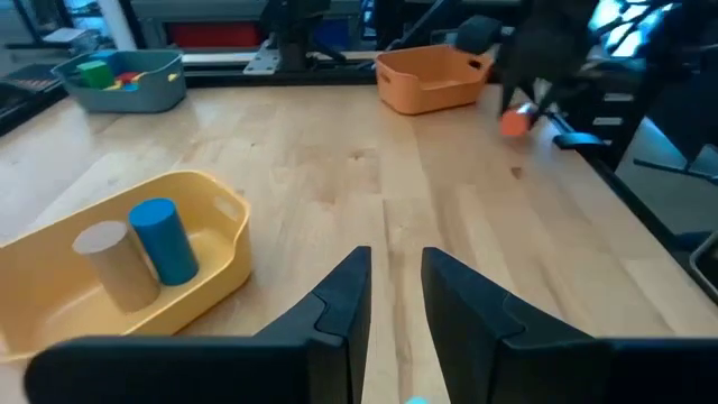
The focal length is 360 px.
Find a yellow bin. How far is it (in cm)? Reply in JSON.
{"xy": [58, 308], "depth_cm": 25.8}
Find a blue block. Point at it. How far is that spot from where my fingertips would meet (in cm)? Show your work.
Where the fingertips would meet: pixel (395, 269), depth ~ 11.0 cm
Blue block: pixel (155, 222), depth ~ 24.0 cm
Ahead = object depth - fingertip depth = 24.0 - 11.0 = 13.0 cm
Right of the fingertips ~ -14.7 cm
Down from the fingertips ~ -0.8 cm
Distance = sqrt(ahead**2 + right**2 + down**2) = sqrt(13.0**2 + (-14.7)**2 + (-0.8)**2) = 19.6 cm
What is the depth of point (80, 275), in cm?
26.4
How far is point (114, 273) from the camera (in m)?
0.232
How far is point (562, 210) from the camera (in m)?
0.342
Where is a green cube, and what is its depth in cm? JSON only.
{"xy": [95, 72], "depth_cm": 49.1}
